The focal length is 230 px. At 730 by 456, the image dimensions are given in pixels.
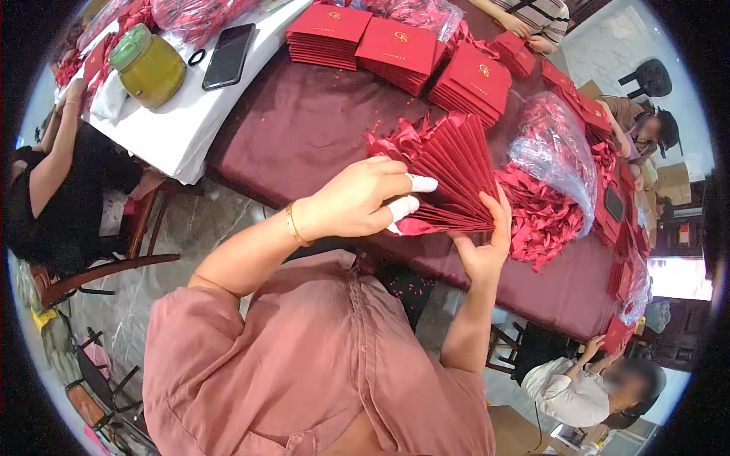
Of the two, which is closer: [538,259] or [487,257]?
[487,257]

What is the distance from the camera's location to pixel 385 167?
9.52 inches

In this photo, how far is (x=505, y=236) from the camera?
268 mm

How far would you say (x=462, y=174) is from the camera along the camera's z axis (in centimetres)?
27.5

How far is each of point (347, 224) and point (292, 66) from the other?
0.37 meters

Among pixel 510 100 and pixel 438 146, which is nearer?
pixel 438 146

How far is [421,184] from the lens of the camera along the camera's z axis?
0.25 m

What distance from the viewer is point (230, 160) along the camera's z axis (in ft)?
1.14

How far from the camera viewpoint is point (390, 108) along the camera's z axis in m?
0.40

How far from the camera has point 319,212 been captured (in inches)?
9.51

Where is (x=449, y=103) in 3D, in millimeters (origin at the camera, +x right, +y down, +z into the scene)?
(167, -243, 391)

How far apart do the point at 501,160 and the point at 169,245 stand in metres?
1.52

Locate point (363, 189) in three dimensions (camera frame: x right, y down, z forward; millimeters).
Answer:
(-1, -38, 228)

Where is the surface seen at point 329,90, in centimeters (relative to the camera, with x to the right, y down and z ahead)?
(-6.7, -25.9, 38.3)

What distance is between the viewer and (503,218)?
0.26 meters

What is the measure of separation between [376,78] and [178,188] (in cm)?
114.5

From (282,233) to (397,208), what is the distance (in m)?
0.13

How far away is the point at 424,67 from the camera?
335mm

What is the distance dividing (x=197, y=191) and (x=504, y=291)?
136.9 centimetres

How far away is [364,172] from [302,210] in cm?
7.7

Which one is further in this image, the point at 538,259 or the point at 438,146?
the point at 538,259
